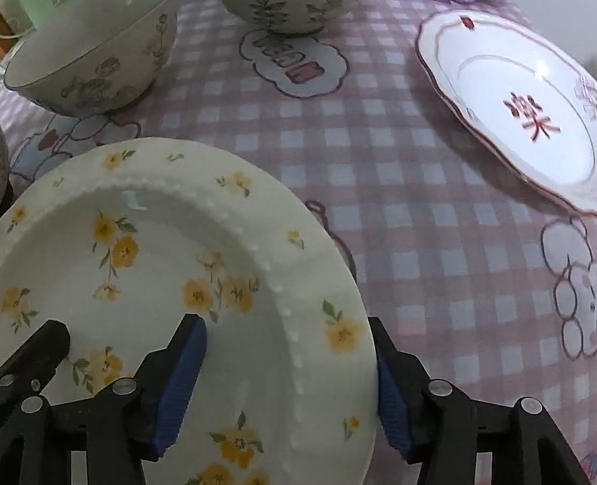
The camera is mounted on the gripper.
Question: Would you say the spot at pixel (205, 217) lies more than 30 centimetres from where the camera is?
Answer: No.

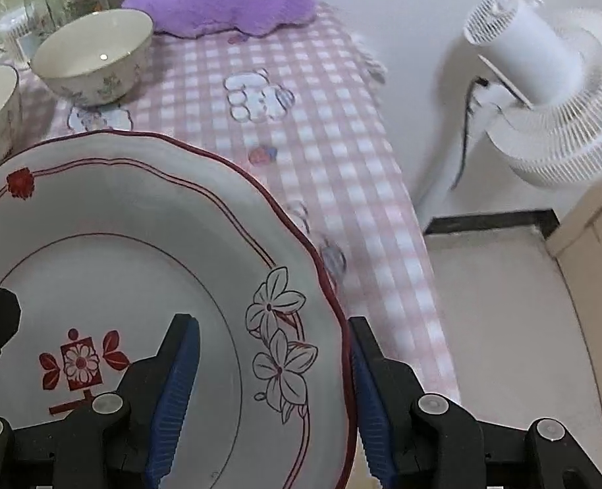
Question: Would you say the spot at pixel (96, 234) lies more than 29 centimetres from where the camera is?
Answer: No.

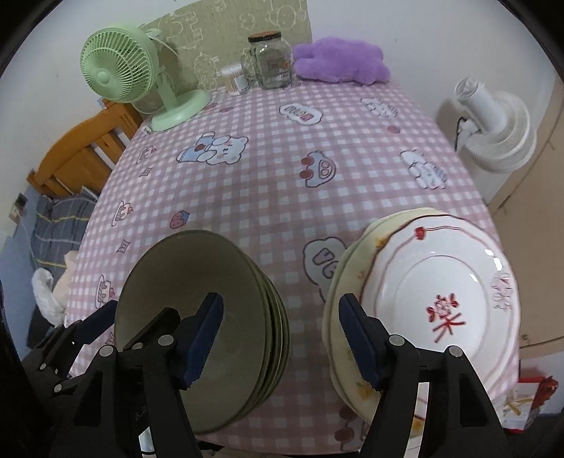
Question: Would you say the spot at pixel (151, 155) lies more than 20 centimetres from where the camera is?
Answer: Yes.

